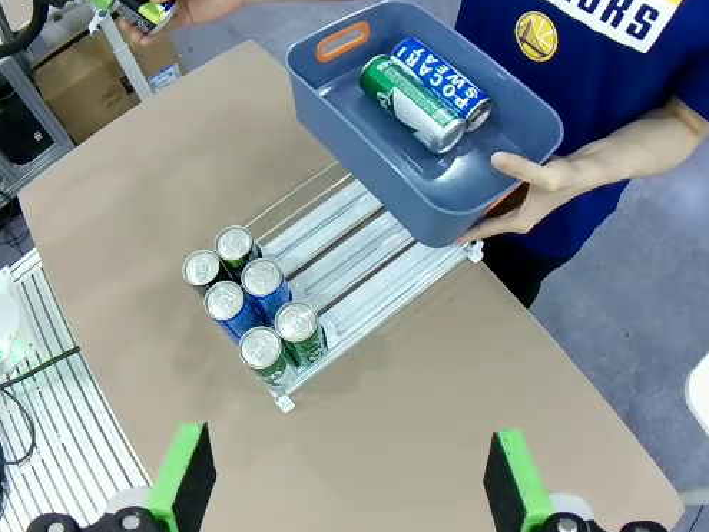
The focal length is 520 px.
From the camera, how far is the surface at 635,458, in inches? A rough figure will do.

I'd estimate 25 in.

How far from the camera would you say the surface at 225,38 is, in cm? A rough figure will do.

Maybe 226 cm.

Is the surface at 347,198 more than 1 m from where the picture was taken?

No

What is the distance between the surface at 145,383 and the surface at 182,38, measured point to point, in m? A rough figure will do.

About 2.12 m.

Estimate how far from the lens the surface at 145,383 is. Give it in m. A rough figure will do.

It's 0.73 m away.

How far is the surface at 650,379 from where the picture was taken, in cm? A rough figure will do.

Roughly 157 cm.

